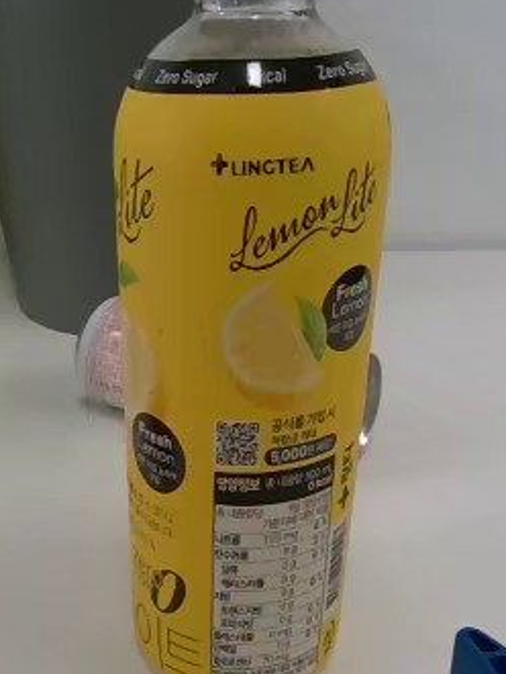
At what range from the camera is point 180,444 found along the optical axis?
0.189 meters

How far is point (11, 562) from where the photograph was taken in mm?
278

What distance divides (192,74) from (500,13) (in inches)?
19.28

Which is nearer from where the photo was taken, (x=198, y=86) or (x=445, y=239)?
(x=198, y=86)

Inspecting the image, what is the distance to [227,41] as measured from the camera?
0.166m

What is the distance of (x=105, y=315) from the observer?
14.41 inches

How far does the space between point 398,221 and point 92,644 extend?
47.3cm

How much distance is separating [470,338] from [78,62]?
0.878 feet

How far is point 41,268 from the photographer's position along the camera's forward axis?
47.2 cm

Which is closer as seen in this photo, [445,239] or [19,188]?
[19,188]

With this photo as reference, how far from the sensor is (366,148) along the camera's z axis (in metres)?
0.172

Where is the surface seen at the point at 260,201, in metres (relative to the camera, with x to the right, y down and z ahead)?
(0.001, -0.027, 0.165)

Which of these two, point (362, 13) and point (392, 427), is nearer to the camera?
point (392, 427)

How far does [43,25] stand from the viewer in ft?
1.308

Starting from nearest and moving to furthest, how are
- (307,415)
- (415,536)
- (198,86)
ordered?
1. (198,86)
2. (307,415)
3. (415,536)

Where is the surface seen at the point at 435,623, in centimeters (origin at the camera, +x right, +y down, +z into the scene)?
(6.0, 9.4, 26.1)

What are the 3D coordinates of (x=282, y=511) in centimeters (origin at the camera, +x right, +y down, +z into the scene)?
(0.7, 4.3, 19.6)

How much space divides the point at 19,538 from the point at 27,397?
0.405ft

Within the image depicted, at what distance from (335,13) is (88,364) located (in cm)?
34.2

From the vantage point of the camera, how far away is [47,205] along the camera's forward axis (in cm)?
44.8

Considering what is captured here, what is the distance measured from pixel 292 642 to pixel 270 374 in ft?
0.276

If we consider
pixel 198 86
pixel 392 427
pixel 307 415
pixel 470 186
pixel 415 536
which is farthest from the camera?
pixel 470 186

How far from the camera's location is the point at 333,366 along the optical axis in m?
0.186
